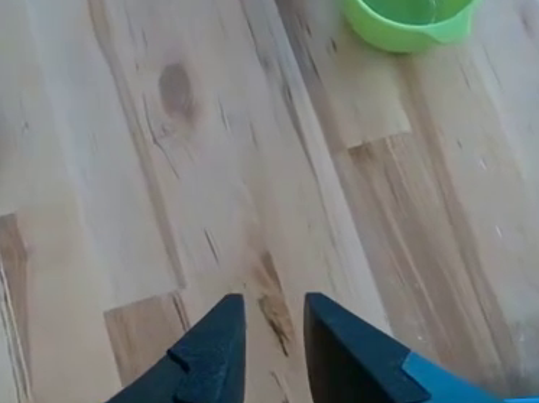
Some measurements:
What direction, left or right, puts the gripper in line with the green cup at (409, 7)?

right

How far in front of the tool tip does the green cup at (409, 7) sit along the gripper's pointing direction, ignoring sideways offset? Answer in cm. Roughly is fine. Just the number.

18

